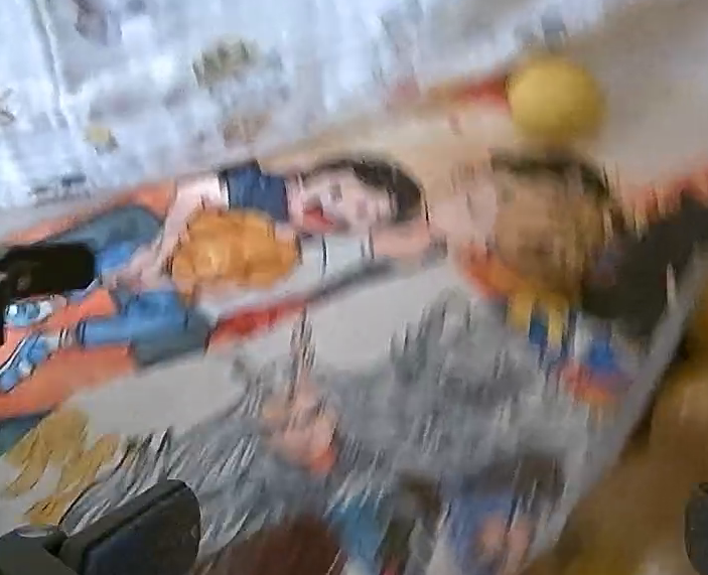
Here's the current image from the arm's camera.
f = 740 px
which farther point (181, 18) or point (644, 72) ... point (644, 72)
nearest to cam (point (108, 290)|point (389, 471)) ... point (389, 471)
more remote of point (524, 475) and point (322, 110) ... point (322, 110)
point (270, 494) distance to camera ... 28.3 cm
